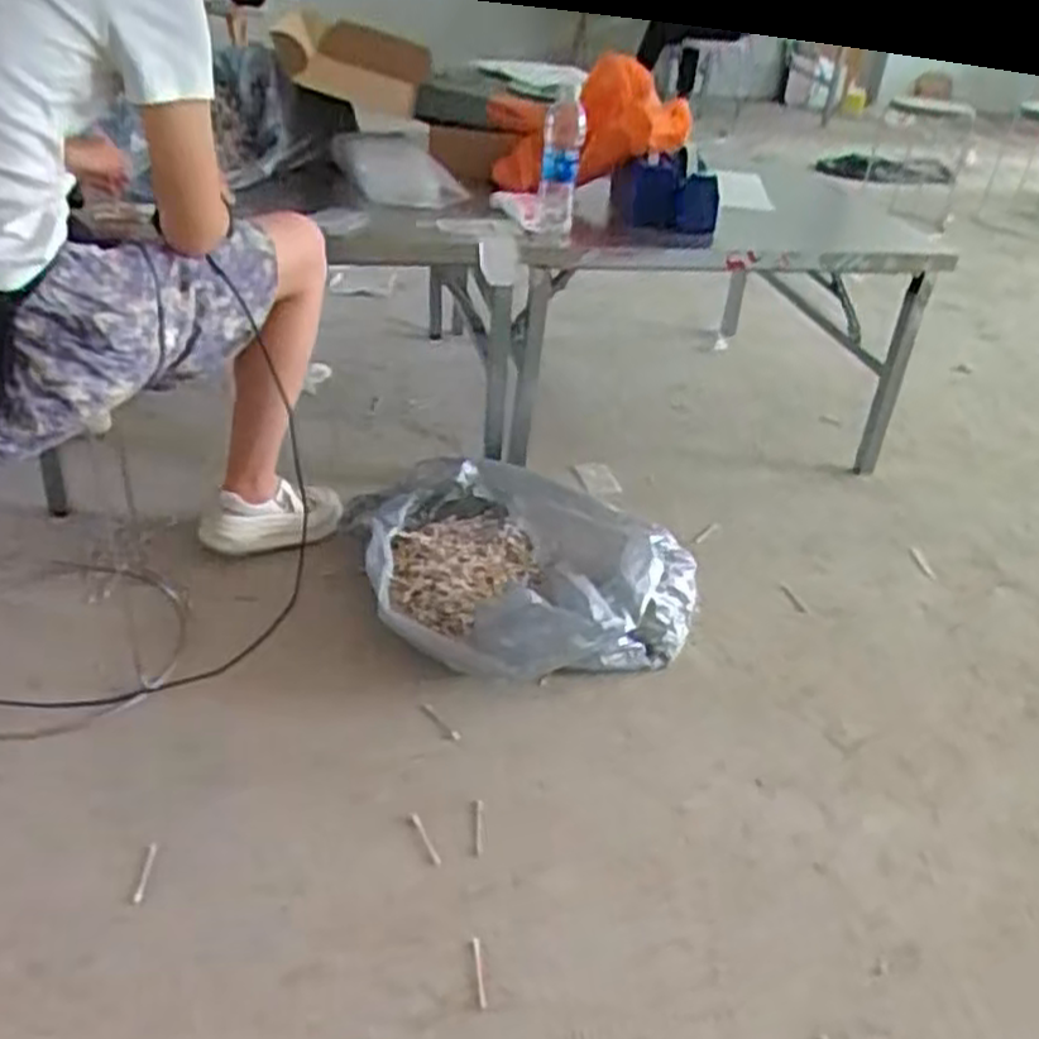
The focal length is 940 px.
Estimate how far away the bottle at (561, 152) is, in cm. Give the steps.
Edges: (569, 85), (555, 235)
Physical size ≈ 24.0 cm
Size in the image = √((569 − 555)² + (235 − 85)²) = 151 px
Depth = focal length × physical size / size in the image = 940 × 24.0 / 151 = 149.4 cm
